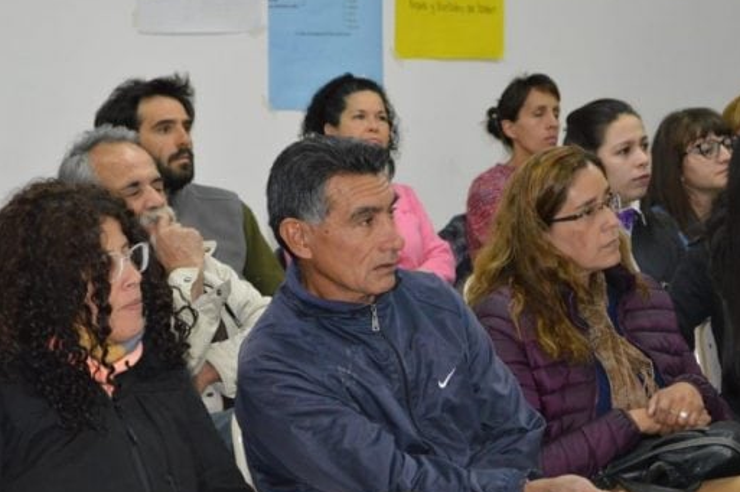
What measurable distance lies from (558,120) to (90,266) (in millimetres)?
3037

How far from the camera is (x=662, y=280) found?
4.21m

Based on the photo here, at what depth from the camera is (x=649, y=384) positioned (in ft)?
10.0

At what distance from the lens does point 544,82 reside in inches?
195

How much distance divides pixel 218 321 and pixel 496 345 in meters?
0.73

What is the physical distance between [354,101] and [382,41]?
2.22 feet

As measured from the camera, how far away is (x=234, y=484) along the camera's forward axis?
248 cm

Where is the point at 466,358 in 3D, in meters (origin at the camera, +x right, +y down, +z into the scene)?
(0.18, 0.21, 2.61)

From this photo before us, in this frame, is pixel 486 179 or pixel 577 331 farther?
pixel 486 179

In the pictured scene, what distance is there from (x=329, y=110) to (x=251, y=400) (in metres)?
2.03

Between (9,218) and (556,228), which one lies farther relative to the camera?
(556,228)

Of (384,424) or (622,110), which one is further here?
(622,110)

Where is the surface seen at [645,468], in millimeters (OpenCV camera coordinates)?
(570, 460, 2843)

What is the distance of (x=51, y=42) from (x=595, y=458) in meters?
2.41

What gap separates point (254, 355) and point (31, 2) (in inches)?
89.3

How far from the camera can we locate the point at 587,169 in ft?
10.3

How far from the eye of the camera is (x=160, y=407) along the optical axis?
2.43 meters

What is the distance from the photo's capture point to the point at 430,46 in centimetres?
509

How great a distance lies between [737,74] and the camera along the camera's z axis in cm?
594

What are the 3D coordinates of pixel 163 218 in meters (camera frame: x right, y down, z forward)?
(-0.52, -0.07, 3.48)

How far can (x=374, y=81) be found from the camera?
15.6ft

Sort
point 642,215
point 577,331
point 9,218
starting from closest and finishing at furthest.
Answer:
point 9,218, point 577,331, point 642,215

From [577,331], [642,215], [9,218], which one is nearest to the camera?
[9,218]
